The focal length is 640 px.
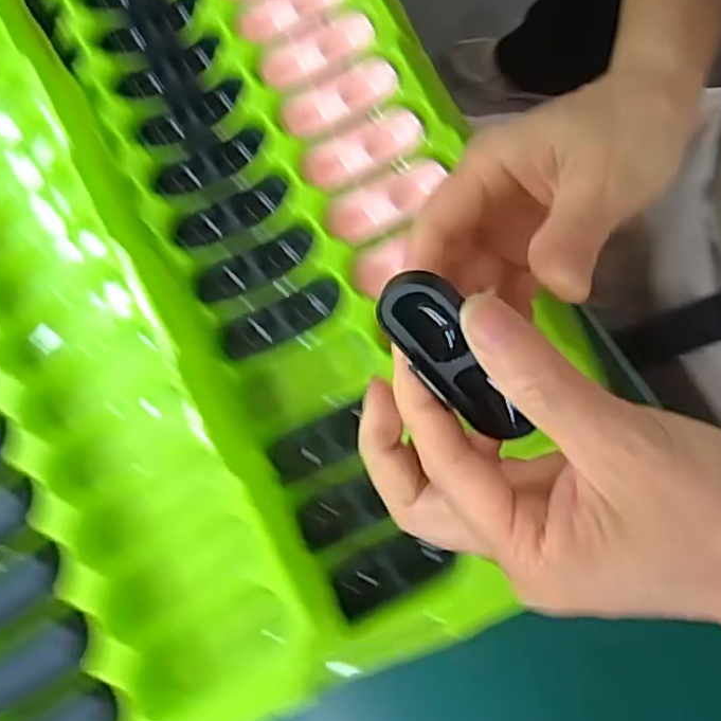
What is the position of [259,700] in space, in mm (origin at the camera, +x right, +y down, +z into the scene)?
(-41, 128, 282)

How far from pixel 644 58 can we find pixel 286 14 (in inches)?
7.50

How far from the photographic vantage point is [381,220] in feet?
1.045

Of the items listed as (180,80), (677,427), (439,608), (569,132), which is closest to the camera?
(677,427)

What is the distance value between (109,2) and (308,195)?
0.174 metres

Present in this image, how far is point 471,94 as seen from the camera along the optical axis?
103.8 cm

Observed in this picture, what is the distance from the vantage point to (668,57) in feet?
0.771

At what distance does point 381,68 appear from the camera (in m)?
0.318

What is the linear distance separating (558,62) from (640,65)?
2.939 ft

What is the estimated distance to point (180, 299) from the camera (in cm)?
31.2

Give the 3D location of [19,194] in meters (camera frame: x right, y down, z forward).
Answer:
(-0.175, -0.086, 0.310)

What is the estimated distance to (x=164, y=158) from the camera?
330mm

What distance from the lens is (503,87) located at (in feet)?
3.381

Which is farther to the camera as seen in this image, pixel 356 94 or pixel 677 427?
pixel 356 94

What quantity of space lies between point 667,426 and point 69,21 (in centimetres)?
35.3

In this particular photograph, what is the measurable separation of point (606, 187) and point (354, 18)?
7.36 inches

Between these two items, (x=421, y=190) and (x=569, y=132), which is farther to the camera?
(x=421, y=190)

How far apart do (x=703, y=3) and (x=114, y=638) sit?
360 millimetres

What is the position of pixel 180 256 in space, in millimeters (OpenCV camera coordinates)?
(-92, -55, 320)

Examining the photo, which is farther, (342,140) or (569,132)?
(342,140)

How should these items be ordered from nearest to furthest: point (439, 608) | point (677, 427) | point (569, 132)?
point (677, 427) → point (569, 132) → point (439, 608)

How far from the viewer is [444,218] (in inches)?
8.95

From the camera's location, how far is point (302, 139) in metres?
0.320
